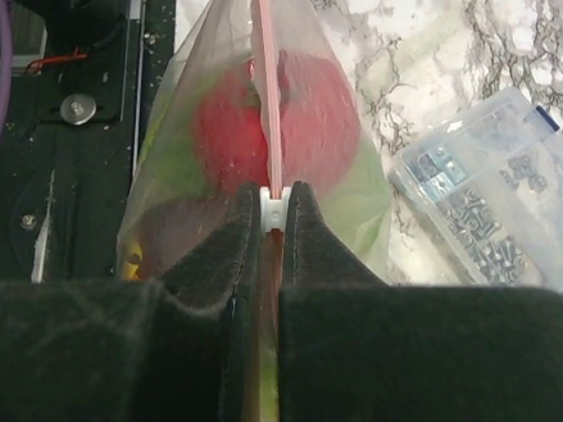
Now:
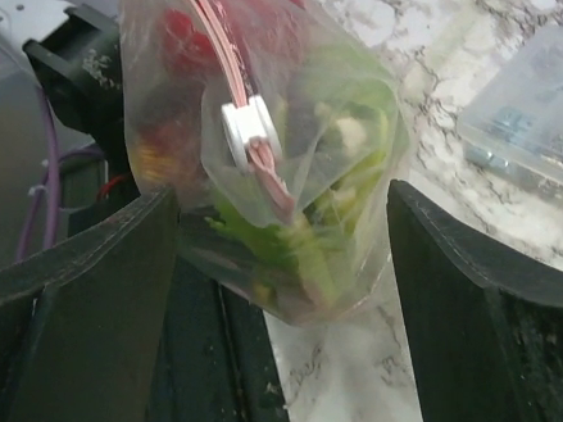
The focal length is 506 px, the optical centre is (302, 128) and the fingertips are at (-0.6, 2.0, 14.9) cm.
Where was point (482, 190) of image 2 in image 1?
[389, 213]
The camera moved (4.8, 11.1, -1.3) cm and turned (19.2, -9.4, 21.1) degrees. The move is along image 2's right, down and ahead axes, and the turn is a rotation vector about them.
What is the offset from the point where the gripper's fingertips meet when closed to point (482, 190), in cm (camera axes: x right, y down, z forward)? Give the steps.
Match in image 1: (389, 213)
Lens distortion: small
Corrected for the turn = (389, 213) rotated by (-19.2, 9.4, -21.1) degrees = (556, 348)
Disparity in y = 348 - 190 = 158 px
Pixels from centre = 348 - 128 = 220 px
Depth = (focal length * move down - pixels from centre * move ahead) / disparity = (506 * 11.1 - 220 * (-1.3)) / 158 = (5616.6 - (-286)) / 158 = 5902.6 / 158 = 37.4 cm
Right of the camera = (x - centre x) * depth / focal length = (482 - 302) * 37.4 / 506 = 13.3 cm
Down from the camera = (y - centre y) * depth / focal length = (190 - 128) * 37.4 / 506 = 4.6 cm
From the fingertips = (right, down, depth) - fingertips = (13.3, 4.6, 37.4) - (-0.6, 2.0, 14.9) = (13.9, 2.6, 22.5) cm
Between the fingers? no
